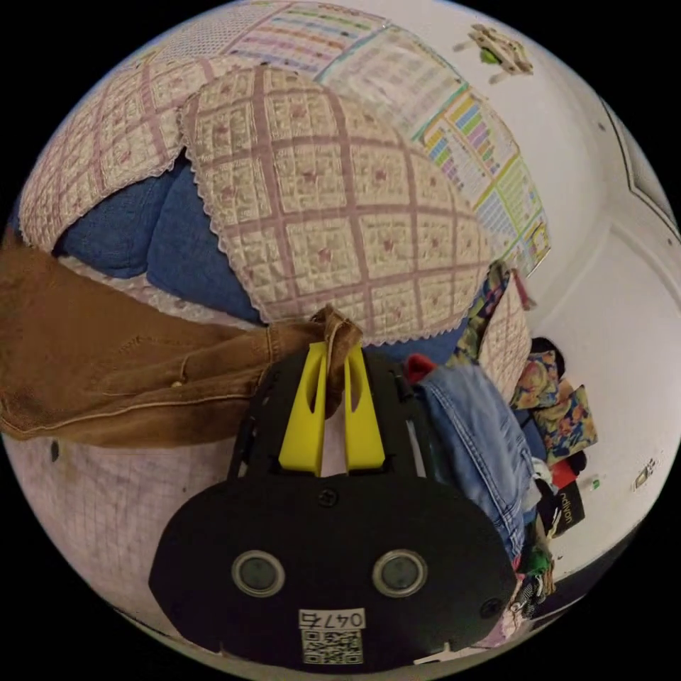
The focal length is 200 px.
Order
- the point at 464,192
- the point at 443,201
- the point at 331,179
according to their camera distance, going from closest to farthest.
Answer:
1. the point at 331,179
2. the point at 443,201
3. the point at 464,192

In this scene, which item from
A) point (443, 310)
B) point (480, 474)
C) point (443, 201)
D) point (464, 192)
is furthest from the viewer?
point (464, 192)

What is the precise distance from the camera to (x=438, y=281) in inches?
22.08

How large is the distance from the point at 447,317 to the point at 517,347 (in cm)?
80.5

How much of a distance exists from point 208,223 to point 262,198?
11.9 cm

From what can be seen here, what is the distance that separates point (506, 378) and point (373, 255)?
1217 millimetres

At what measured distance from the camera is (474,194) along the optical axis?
2.432 ft

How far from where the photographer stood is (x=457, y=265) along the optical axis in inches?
22.21

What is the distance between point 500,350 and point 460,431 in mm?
1002

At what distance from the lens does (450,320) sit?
0.65 m

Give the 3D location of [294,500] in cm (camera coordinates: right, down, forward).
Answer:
(-1.3, 4.2, 4.4)

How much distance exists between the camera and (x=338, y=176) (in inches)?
13.45

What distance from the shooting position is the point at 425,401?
0.23 metres

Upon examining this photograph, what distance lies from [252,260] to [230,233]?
0.230ft

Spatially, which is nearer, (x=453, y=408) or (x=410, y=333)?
(x=453, y=408)

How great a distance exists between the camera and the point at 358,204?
15.08 inches

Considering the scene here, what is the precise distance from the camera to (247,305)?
41.1cm

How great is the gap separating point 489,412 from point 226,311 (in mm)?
552

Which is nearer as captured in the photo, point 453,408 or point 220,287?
point 453,408

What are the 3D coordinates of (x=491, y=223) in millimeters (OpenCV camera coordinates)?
(866, -715, 838)

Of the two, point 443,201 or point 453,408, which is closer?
point 453,408

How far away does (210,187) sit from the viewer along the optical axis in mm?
271

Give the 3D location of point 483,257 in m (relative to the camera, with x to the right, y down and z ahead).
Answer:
(0.544, -0.345, 0.618)
